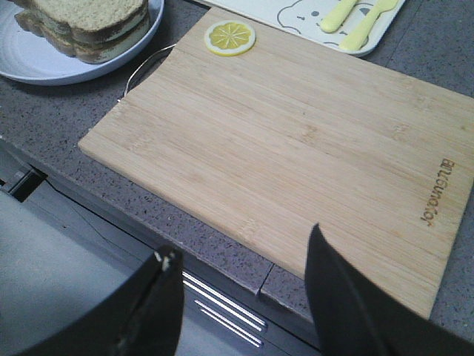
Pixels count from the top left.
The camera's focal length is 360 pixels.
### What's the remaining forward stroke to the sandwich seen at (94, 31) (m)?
Approximately 0.31 metres.

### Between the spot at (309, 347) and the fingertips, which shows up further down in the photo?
In the photo, the spot at (309, 347) appears further down.

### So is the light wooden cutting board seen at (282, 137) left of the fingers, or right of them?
Right, I think.

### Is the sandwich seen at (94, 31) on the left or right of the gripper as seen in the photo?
Left, I think.

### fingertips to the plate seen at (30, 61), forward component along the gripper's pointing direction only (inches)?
Approximately 14 inches.

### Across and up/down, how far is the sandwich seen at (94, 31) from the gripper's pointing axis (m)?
The gripper should go 0.15 metres left and 0.07 metres up.

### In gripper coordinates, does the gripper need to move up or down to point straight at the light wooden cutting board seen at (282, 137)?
You'd move down.

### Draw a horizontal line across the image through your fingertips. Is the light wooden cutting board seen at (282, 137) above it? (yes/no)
Yes.

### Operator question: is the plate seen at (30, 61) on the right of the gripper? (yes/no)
No

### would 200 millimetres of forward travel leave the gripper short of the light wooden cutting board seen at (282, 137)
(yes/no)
Yes

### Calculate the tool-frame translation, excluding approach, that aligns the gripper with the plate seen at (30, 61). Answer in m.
To center the plate seen at (30, 61) on the tool axis, the gripper moves 0.24 metres left and 0.04 metres up.

